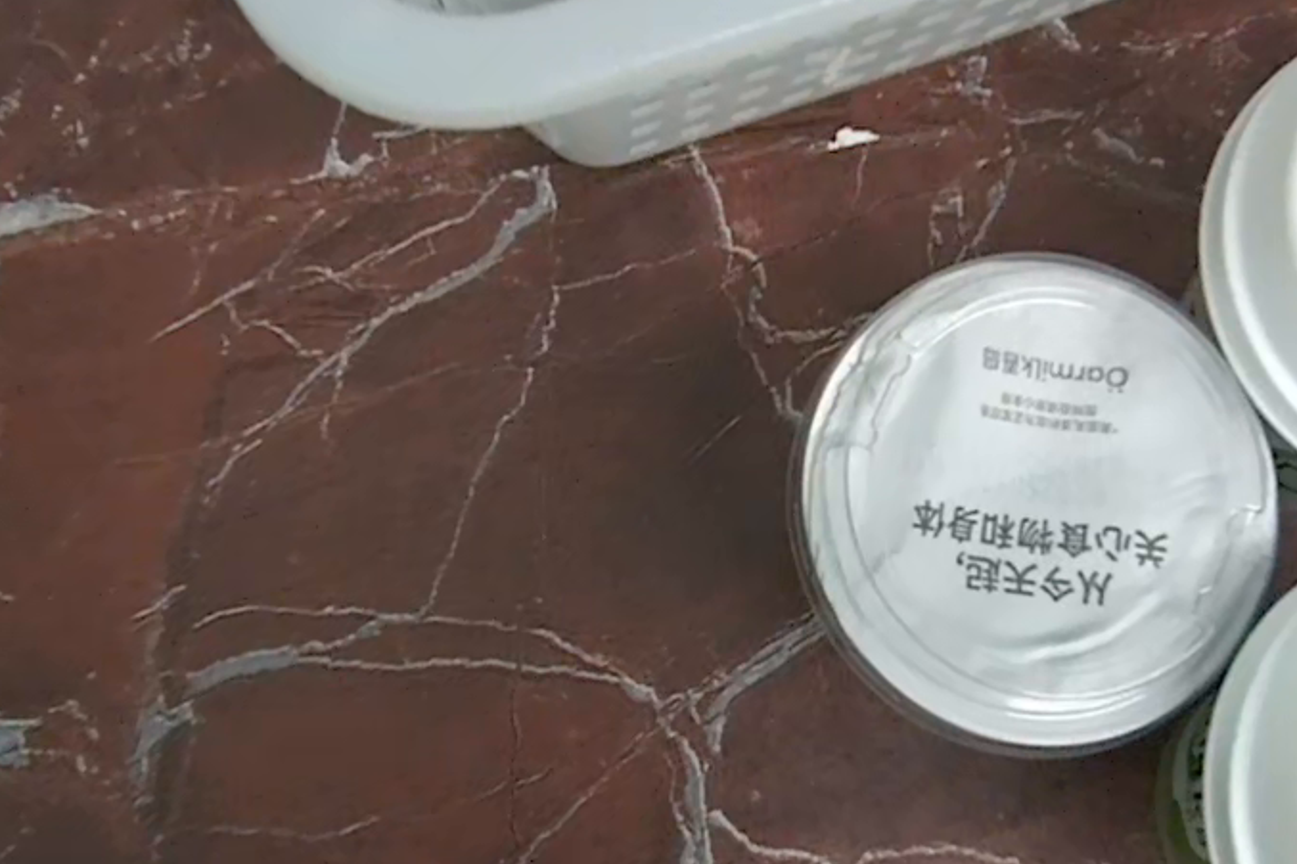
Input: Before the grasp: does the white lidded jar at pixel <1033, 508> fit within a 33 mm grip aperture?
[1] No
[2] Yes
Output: [1]
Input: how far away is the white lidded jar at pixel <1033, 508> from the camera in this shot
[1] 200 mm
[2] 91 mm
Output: [1]
